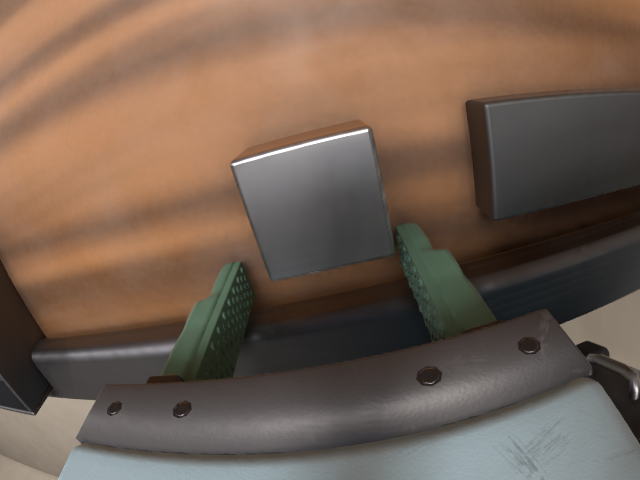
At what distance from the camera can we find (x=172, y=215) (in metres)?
0.146

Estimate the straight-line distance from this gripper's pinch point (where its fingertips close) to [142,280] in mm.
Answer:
98

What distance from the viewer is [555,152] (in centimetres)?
11.2

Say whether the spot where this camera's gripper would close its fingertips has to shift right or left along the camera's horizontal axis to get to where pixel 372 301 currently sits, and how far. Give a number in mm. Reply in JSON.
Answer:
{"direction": "right", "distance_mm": 22}

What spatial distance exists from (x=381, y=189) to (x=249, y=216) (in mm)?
47

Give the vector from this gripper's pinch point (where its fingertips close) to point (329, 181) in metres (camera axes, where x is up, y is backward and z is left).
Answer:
(0.030, 0.041, -0.002)

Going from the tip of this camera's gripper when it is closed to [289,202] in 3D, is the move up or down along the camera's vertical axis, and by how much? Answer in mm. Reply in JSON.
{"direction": "up", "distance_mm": 23}

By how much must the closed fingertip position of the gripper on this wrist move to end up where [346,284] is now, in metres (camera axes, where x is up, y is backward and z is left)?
(-0.012, -0.010, -0.012)

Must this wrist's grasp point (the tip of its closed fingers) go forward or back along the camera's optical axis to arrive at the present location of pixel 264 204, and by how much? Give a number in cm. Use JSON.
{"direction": "back", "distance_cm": 3.8}

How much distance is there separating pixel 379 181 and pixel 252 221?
0.047m

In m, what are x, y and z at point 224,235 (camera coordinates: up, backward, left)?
(0.002, -0.151, 0.044)

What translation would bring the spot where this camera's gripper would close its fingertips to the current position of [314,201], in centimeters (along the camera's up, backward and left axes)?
(2.3, 3.8, 0.3)

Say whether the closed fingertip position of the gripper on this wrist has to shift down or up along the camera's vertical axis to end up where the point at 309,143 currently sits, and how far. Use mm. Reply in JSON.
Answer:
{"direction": "up", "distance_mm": 42}

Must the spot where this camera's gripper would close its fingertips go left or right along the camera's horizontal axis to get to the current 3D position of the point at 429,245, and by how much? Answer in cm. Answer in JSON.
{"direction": "right", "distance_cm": 4.1}

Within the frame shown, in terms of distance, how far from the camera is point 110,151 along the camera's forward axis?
0.432 feet

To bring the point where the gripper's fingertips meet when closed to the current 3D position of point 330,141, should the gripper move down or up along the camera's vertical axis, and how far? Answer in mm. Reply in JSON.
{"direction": "up", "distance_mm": 42}

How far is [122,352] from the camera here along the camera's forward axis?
0.509ft

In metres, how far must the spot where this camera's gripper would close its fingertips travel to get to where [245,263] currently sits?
0.037

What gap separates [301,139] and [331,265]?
0.048 m

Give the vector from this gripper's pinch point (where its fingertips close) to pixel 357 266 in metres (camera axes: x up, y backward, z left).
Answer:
(-0.002, -0.005, -0.017)
